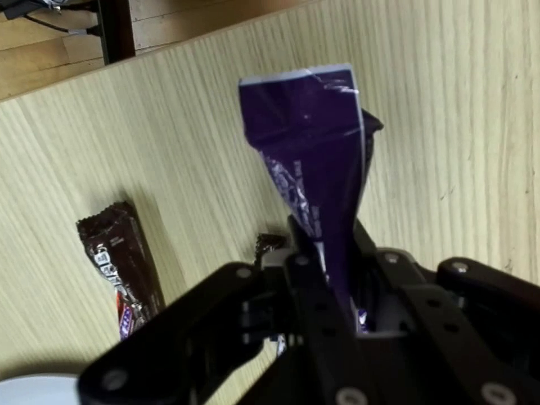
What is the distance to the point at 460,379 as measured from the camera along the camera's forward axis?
75mm

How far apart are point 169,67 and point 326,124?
0.404ft

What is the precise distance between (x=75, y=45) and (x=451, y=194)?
98.6cm

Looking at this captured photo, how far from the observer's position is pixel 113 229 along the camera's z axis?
237 mm

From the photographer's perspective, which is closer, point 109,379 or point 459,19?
point 109,379

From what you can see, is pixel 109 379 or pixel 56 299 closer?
pixel 109 379

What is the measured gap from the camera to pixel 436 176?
239 millimetres

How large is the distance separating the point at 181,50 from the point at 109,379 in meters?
0.180

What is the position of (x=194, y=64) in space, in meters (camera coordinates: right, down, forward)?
(-0.041, -0.074, 0.219)

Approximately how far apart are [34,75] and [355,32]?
3.346 ft

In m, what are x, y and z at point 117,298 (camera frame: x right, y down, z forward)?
(-0.105, 0.066, 0.278)

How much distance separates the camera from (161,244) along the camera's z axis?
267 millimetres

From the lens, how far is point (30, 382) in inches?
12.24

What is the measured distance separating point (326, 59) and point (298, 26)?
0.022 m

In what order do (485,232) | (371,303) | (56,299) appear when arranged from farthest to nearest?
(56,299)
(485,232)
(371,303)

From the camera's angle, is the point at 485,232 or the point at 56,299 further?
the point at 56,299

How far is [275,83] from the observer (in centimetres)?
13.2

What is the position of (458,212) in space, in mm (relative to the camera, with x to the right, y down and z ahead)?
(110, 6, 248)

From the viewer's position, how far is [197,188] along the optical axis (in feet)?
0.817

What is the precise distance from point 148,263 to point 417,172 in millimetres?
172

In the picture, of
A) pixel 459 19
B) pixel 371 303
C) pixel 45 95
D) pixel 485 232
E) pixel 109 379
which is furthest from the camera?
pixel 485 232

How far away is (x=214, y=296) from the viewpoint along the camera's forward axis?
0.110m

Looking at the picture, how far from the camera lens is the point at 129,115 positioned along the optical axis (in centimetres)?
23.2
